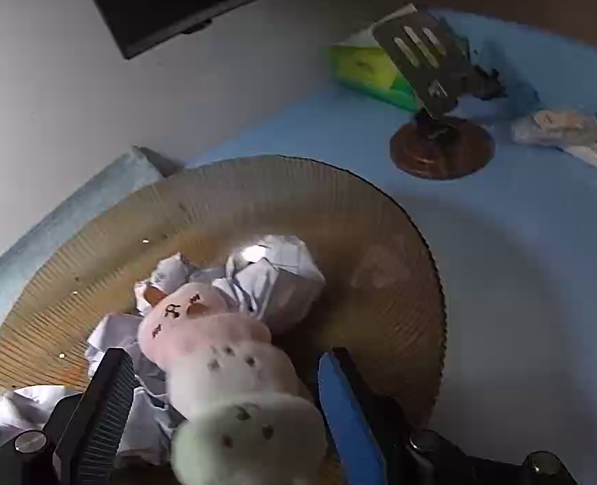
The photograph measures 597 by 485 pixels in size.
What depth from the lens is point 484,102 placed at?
1.329ft

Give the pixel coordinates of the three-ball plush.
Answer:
[239,401]

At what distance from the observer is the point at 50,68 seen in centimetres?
33.1

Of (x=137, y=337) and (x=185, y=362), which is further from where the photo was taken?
(x=137, y=337)

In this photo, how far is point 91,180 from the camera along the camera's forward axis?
408 millimetres

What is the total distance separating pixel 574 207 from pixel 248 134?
346 mm

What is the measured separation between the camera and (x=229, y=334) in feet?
0.652

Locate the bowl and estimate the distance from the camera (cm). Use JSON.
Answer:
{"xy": [287, 194], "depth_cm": 27.0}

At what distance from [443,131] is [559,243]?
154 millimetres

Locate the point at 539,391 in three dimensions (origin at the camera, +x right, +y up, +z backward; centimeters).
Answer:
(13.8, -8.0, -20.0)

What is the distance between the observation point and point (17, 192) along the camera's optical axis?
36.8cm

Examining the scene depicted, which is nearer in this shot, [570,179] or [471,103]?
[570,179]

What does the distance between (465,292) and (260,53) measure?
335mm

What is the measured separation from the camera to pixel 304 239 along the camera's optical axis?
255 mm

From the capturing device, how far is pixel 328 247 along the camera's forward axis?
0.805 ft

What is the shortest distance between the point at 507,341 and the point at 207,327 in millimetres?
172

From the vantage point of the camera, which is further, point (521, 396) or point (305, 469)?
point (521, 396)

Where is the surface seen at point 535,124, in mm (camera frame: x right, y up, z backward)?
(208, 99, -319)

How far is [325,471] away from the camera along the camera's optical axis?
0.533ft
